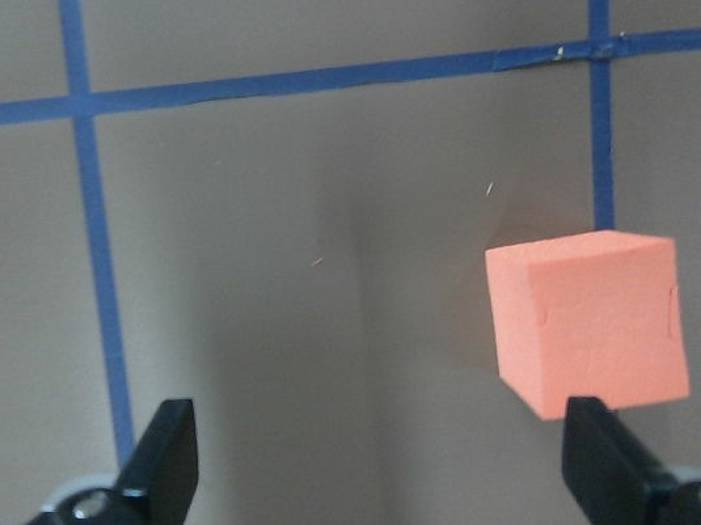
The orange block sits 4.7 inches from the gripper's fingertips.
